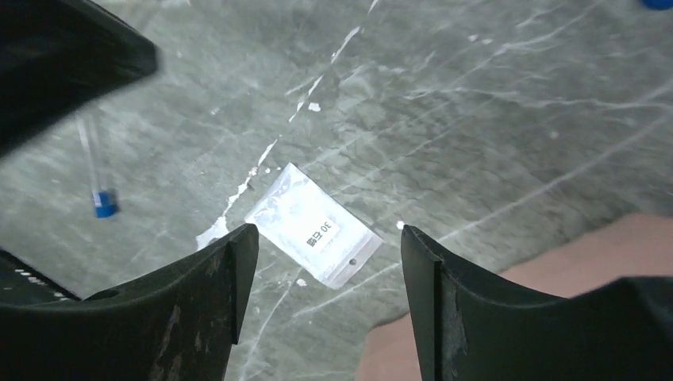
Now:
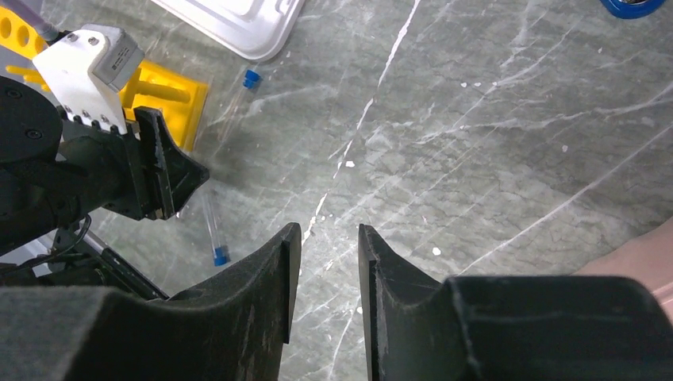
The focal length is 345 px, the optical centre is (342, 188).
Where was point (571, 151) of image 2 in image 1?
[558, 138]
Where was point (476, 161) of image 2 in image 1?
[465, 132]
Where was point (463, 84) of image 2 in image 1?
[472, 37]
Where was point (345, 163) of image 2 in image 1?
[308, 105]
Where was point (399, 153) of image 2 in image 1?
[380, 105]
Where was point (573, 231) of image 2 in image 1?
[538, 219]
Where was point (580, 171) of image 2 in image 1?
[561, 160]
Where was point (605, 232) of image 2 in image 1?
[564, 223]
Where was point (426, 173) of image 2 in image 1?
[407, 135]
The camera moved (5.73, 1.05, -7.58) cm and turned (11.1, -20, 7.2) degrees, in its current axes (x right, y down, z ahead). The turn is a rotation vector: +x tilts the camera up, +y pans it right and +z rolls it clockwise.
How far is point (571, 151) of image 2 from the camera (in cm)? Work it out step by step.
Same point in image 1: (558, 138)
Lens distortion: small
With the camera's turn undone = (558, 138) rotated by (-11.1, 20, -7.2) degrees = (768, 155)
Disparity in x = 768 - 571 = 197 px
Pixels from centre = 768 - 342 = 426 px
Depth = (focal length * move right - pixels from centre * move ahead) / disparity = (345 * 5.73 - 426 * (-7.58)) / 197 = (1976.85 - (-3229.08)) / 197 = 5205.93 / 197 = 26.4 cm
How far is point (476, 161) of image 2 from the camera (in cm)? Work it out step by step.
Same point in image 1: (465, 132)
Lens distortion: small
With the camera's turn undone = (465, 132) rotated by (-11.1, 20, -7.2) degrees = (617, 169)
Disparity in x = 617 - 476 = 141 px
Pixels from centre = 617 - 342 = 275 px
Depth = (focal length * move right - pixels from centre * move ahead) / disparity = (345 * 5.73 - 275 * (-7.58)) / 141 = (1976.85 - (-2084.5)) / 141 = 4061.35 / 141 = 28.8 cm
